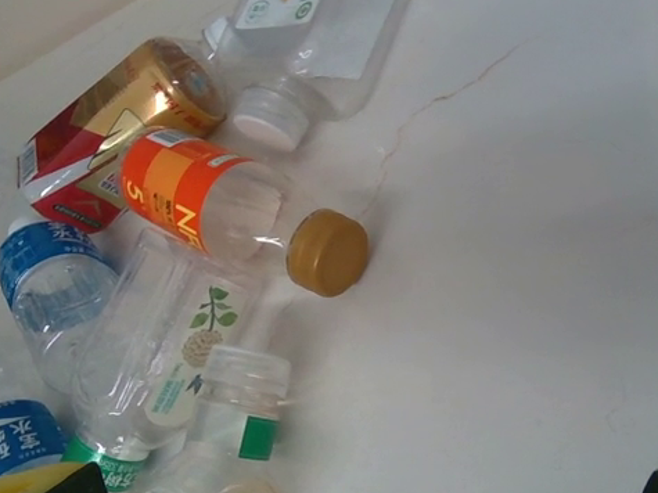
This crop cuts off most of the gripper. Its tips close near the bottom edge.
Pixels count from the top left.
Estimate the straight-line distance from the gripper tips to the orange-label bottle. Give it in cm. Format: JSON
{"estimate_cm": 24.4}
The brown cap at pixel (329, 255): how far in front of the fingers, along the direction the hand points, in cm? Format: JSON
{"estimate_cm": 16.3}
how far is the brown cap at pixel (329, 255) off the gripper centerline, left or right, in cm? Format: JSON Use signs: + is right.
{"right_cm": -1.9}
